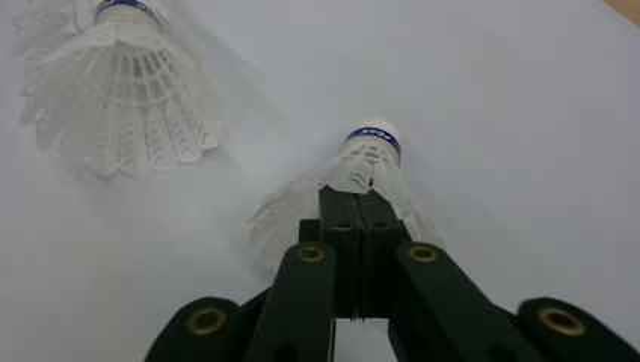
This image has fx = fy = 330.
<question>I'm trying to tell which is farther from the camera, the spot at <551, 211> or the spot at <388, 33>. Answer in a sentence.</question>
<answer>Given the spot at <551, 211> and the spot at <388, 33>, the farther one from the lens is the spot at <388, 33>.</answer>
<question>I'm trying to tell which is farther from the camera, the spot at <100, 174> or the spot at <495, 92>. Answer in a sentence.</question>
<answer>Given the spot at <100, 174> and the spot at <495, 92>, the farther one from the lens is the spot at <495, 92>.</answer>
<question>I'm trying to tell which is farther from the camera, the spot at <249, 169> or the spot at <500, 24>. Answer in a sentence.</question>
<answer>Given the spot at <249, 169> and the spot at <500, 24>, the farther one from the lens is the spot at <500, 24>.</answer>
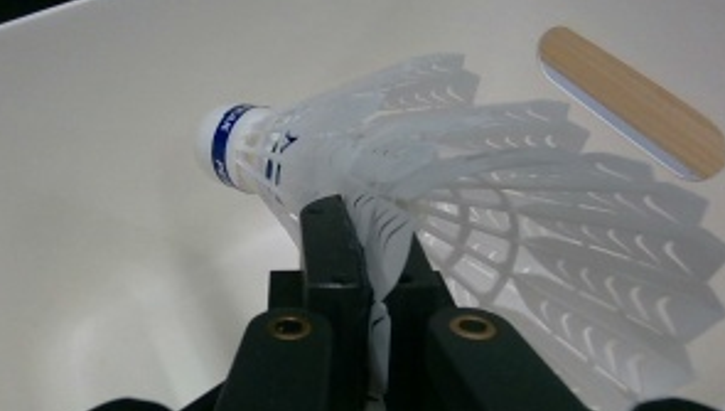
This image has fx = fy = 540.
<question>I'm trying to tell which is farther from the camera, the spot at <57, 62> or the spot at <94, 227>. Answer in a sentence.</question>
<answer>Given the spot at <57, 62> and the spot at <94, 227>, the farther one from the lens is the spot at <94, 227>.</answer>
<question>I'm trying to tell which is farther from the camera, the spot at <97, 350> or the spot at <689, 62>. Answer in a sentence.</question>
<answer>Given the spot at <97, 350> and the spot at <689, 62>, the farther one from the lens is the spot at <97, 350>.</answer>
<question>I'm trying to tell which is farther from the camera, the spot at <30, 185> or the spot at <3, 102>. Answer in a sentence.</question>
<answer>Given the spot at <30, 185> and the spot at <3, 102>, the farther one from the lens is the spot at <30, 185>.</answer>
